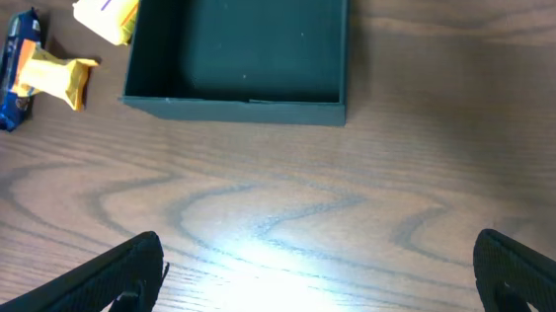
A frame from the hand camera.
> From the camera's view, which side of the gripper is the yellow packet at <53, 75> on, left or right?
Left.
> To tow the yellow packet at <53, 75> further from the centre of the photo, which side of it should the rope be tied to, right or left?
Left.
